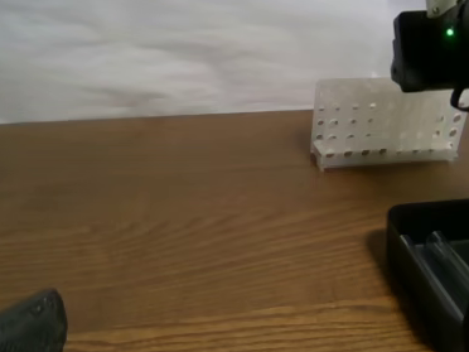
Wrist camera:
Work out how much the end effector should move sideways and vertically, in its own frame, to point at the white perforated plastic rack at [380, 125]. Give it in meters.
0.126 meters to the right, 0.094 meters down.

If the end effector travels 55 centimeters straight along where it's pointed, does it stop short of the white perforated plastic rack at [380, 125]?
No.

